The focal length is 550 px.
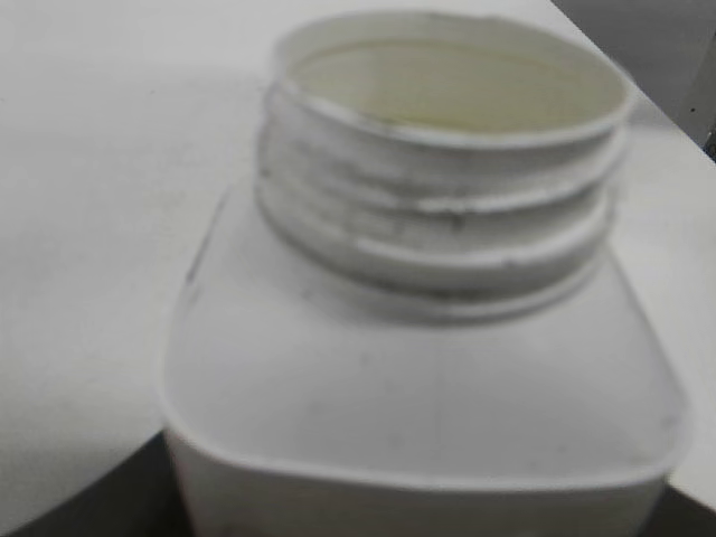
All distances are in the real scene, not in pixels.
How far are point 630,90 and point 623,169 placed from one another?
0.379 ft

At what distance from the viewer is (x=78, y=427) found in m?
0.155

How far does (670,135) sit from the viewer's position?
0.331 meters

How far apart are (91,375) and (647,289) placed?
202 mm

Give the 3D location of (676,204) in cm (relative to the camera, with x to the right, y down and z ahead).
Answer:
(15.5, -2.2, 27.1)

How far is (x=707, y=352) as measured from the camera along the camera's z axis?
0.194 m

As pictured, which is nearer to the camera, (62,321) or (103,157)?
(62,321)

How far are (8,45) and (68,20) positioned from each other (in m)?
0.058

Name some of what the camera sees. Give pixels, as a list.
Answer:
- bottle (425, 370)

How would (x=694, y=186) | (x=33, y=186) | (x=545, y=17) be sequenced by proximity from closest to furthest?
(x=33, y=186) < (x=694, y=186) < (x=545, y=17)

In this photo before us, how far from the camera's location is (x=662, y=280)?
22.4cm

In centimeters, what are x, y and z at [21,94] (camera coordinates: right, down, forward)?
(-18.8, -8.7, 31.0)

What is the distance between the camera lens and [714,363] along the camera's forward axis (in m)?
0.190

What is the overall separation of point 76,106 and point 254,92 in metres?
0.098

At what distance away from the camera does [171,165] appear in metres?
0.266

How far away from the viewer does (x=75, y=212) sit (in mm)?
231

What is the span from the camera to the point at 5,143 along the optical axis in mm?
269

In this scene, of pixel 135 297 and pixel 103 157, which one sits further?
pixel 103 157
